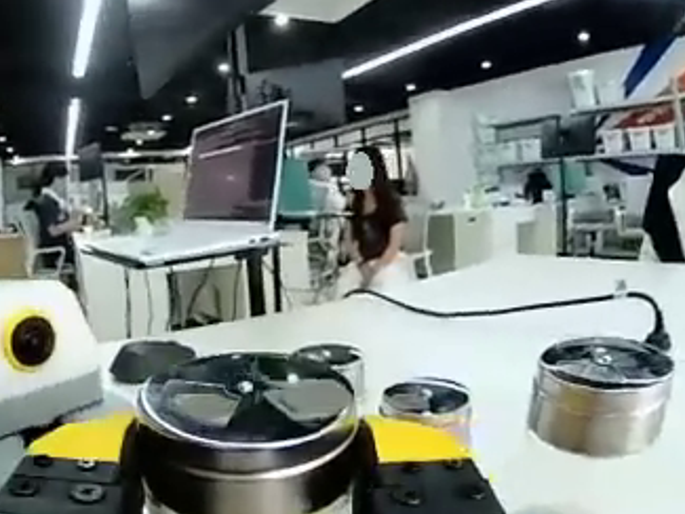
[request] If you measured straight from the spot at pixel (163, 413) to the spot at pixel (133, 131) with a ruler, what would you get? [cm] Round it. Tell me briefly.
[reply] Straight-line distance, the spot at pixel (163, 413) to the spot at pixel (133, 131): 590 cm.
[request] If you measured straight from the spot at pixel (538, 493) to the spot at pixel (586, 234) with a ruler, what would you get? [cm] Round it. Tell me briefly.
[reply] Straight-line distance, the spot at pixel (538, 493) to the spot at pixel (586, 234): 452 cm.
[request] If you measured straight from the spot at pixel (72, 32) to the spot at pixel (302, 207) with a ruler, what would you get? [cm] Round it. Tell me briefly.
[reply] Straight-line distance, the spot at pixel (72, 32) to the spot at pixel (302, 207): 337 cm.
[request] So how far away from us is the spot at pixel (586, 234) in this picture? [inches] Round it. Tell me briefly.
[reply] From the viewpoint of this photo, the spot at pixel (586, 234) is 156 in away.
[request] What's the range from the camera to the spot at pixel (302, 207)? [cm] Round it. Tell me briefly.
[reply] In camera coordinates, the spot at pixel (302, 207) has a depth of 199 cm.
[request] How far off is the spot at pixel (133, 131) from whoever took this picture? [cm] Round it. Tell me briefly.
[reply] The range from the camera to the spot at pixel (133, 131) is 512 cm.
